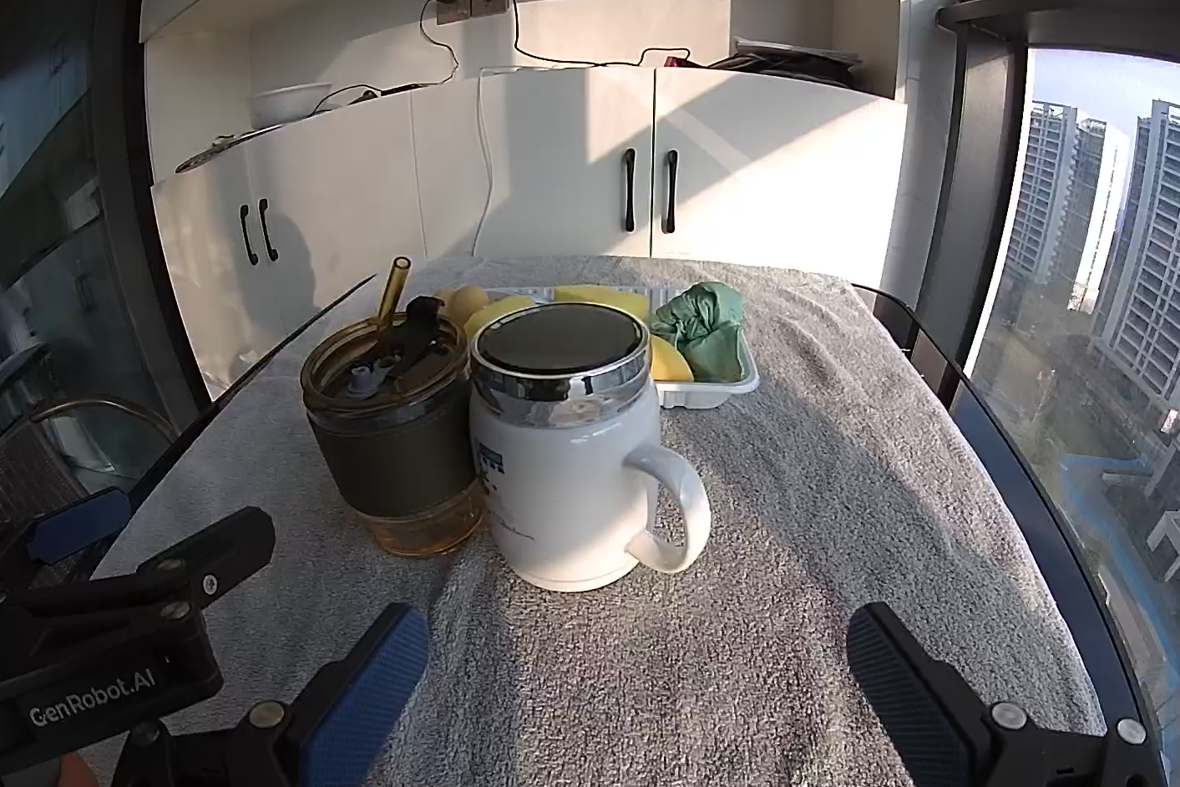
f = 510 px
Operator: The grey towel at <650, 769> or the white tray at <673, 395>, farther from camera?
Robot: I'd go with the white tray.
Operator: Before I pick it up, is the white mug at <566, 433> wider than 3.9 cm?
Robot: yes
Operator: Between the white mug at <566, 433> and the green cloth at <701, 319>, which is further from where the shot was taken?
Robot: The green cloth is the more distant one.
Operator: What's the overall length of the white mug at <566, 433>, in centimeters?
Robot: Around 13.5 cm long.
